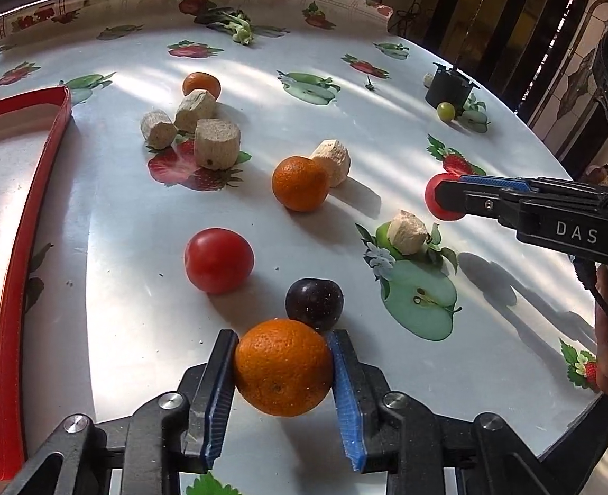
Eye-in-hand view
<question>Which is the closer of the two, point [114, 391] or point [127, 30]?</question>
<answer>Point [114, 391].</answer>
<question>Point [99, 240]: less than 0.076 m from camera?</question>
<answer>No.</answer>
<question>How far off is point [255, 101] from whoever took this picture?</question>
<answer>~0.294 m.</answer>
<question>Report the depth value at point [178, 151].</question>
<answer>~0.224 m.</answer>
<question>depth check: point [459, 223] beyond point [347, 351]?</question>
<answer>Yes.</answer>
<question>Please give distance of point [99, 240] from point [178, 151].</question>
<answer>~0.096 m.</answer>
